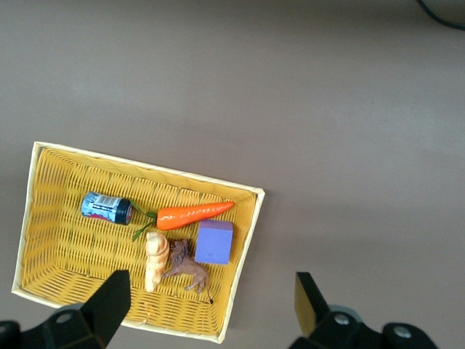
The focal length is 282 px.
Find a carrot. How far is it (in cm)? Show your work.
Pixel: (192, 213)
Endpoints: (156, 220), (222, 213)
Size in the image = sqrt((222 - 156)^2 + (220 - 213)^2) = 66 px
Actual size ≈ 11.9 cm
Distance from the camera = focal length * actual size / size in the image = 282 * 11.9 / 66 = 50.8 cm
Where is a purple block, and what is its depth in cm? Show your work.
Pixel: (214, 242)
Endpoints: (211, 264), (217, 220)
Size in the image = sqrt((217 - 211)^2 + (264 - 220)^2) = 44 px
Actual size ≈ 7.8 cm
Distance from the camera = focal length * actual size / size in the image = 282 * 7.8 / 44 = 50.0 cm
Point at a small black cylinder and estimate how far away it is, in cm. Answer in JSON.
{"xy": [107, 208], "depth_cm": 49.0}
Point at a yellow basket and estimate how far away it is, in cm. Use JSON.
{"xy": [174, 309], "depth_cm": 53.5}
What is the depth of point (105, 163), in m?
0.49
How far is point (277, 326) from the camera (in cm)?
57.7
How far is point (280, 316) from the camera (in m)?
0.57
